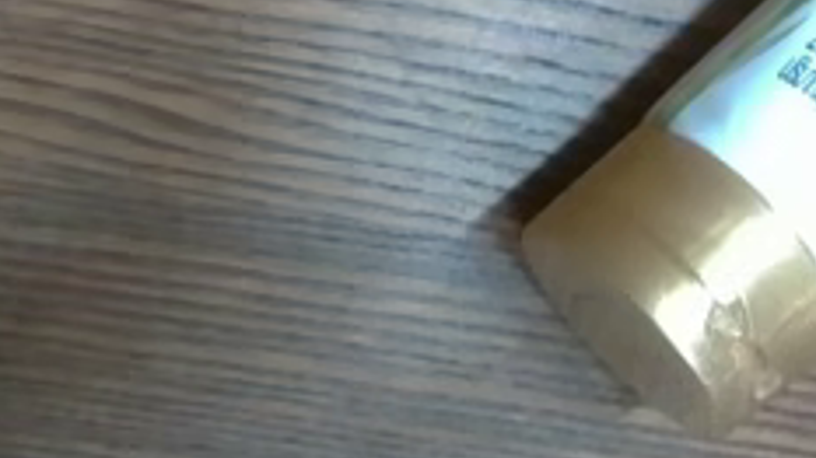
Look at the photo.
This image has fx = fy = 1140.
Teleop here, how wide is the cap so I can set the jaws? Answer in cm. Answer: About 4.5 cm.
